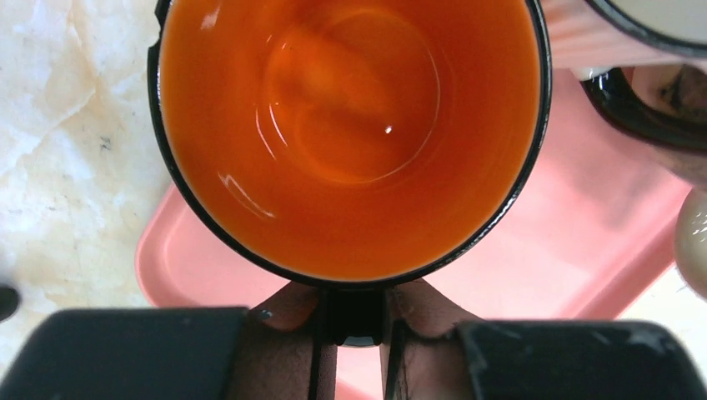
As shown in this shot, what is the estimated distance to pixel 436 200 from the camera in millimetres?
104

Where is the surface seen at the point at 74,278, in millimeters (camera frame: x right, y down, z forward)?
(-147, 41, 184)

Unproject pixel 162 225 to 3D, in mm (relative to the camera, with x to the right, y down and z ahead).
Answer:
(-97, 12, 176)

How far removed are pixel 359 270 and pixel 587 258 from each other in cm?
15.7

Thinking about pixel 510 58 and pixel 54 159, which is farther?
pixel 54 159

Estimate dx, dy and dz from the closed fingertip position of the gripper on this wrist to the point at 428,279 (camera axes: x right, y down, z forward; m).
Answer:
(0.035, 0.021, 0.032)

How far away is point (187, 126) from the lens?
8.7 centimetres

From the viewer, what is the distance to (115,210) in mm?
174

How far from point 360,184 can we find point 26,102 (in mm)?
155

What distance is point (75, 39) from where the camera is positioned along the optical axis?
5.97 inches

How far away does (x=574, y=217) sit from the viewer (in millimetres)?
182

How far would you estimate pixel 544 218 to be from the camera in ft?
0.594

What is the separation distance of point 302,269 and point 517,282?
0.480ft

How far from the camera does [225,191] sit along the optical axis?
9.2 centimetres

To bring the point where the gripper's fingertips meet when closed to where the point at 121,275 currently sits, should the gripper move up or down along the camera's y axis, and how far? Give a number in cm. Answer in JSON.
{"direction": "down", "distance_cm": 2.0}

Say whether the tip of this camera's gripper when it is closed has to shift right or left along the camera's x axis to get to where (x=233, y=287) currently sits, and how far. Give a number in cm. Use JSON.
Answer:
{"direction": "left", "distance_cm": 6.6}

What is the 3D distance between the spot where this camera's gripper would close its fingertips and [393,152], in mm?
41

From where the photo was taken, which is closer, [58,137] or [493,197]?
[493,197]

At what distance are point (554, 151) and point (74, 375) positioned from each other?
18.8cm

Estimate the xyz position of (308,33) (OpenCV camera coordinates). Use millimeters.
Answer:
(-18, -57, 123)

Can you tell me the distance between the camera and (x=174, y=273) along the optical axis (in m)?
0.185

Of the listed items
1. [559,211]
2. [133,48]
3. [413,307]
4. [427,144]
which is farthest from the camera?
[559,211]

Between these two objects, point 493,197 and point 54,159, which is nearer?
point 493,197

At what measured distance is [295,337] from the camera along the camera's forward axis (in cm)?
6.1

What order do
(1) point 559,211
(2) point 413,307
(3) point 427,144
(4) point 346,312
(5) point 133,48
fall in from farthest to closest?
(1) point 559,211 → (5) point 133,48 → (3) point 427,144 → (4) point 346,312 → (2) point 413,307

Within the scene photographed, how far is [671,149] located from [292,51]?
0.131 metres
